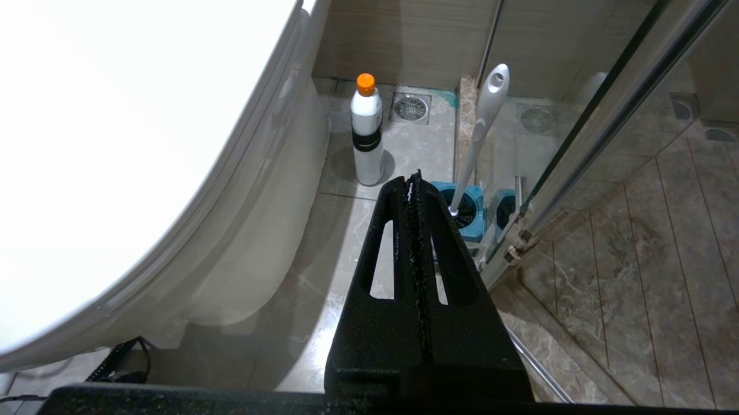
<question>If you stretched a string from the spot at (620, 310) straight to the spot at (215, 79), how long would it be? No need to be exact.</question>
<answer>29 inches</answer>
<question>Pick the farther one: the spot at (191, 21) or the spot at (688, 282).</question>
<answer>the spot at (688, 282)</answer>
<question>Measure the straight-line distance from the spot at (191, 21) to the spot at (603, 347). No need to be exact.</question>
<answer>31 inches</answer>
